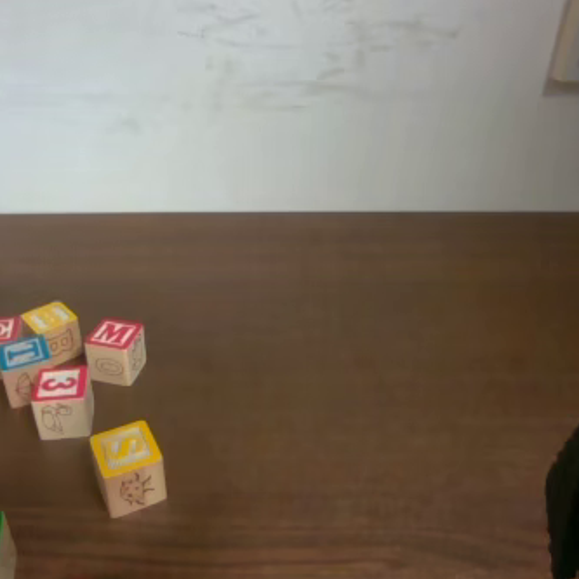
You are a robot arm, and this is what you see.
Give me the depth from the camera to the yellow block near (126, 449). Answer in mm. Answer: around 286 millimetres
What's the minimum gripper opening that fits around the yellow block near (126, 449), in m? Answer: around 0.029 metres
